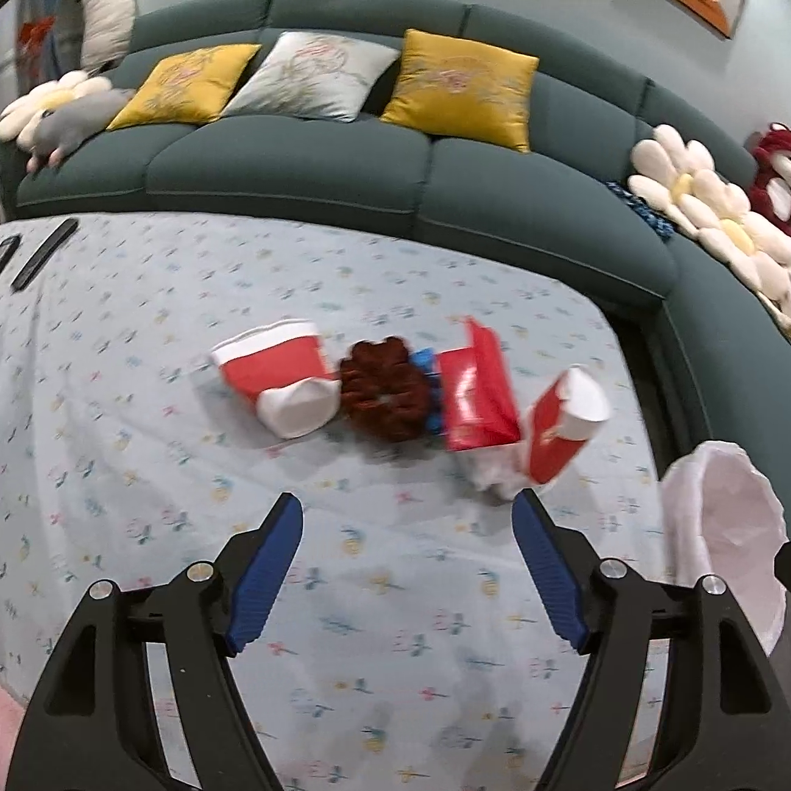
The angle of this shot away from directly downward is 36 degrees.
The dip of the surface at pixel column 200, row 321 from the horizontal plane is 0 degrees.
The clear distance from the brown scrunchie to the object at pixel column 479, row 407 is 0.01 metres.
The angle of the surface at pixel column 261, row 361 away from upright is 84 degrees.
